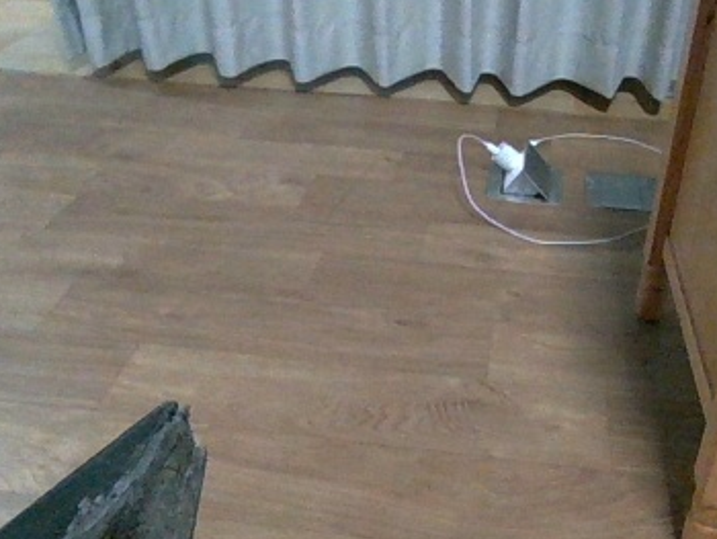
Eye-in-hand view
Could you estimate how far the surface at (375,367) is from the camera, in centimeters?
=> 94.7 centimeters from the camera.
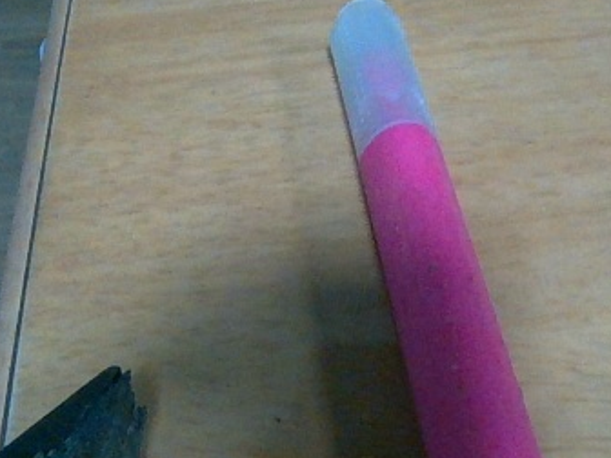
Could you estimate how far the surface at (604,451) is from the camera, in centimeters?
=> 10.5 centimeters from the camera.
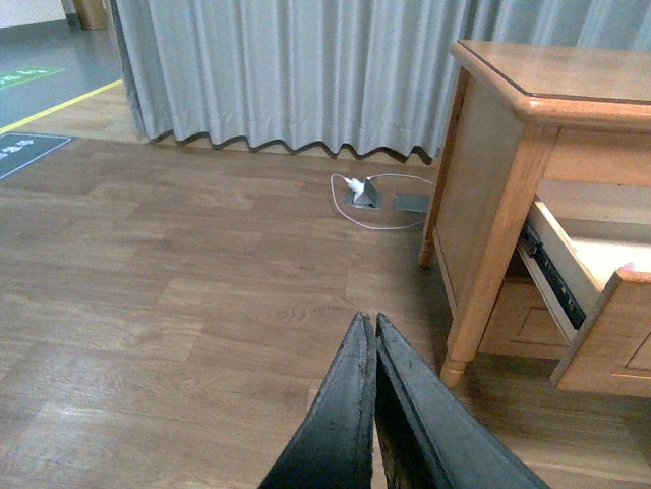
Could you estimate how far the surface at (135,254) is from the camera, in centimeters?
=> 103.8 centimeters from the camera.
